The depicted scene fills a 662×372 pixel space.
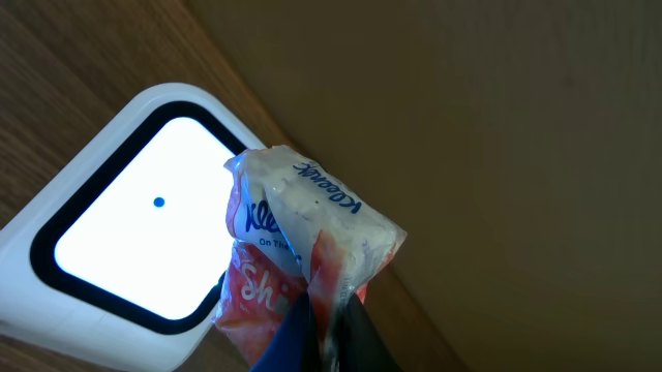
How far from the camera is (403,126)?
24.5 cm

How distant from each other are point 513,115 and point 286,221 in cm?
17.8

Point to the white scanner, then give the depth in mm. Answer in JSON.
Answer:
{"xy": [115, 238], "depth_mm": 125}

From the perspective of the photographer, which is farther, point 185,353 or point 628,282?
point 628,282

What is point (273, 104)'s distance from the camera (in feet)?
0.917

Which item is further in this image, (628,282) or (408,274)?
(408,274)

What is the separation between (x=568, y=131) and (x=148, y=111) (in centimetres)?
22.2

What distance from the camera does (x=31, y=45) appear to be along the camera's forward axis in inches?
6.69

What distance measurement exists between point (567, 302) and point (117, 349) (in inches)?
13.99

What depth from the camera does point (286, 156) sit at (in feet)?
0.344

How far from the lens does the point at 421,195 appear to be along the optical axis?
0.949ft

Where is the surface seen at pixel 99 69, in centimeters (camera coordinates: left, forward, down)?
(13.2, 19.2, -6.7)

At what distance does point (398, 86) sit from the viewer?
0.734 ft

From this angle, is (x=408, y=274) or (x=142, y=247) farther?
(x=408, y=274)

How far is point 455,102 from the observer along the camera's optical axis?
8.49 inches

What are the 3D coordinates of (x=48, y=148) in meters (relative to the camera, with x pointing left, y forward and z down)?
(0.143, 0.169, -0.019)

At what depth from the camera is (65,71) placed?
0.179 meters

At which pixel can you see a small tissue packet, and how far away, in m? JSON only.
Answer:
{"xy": [301, 238], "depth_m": 0.087}

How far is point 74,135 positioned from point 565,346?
481mm
